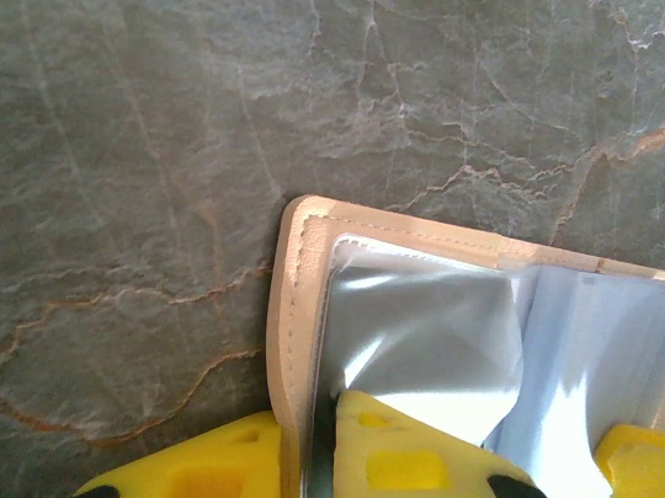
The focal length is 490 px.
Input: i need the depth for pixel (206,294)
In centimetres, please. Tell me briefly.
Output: 8.0 centimetres from the camera.
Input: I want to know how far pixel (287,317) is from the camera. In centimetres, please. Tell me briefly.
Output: Close to 8.6 centimetres.
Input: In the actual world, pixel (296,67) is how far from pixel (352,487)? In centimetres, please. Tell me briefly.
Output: Around 6.5 centimetres.
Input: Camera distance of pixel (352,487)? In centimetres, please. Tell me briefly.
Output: Somewhere near 6.2 centimetres.
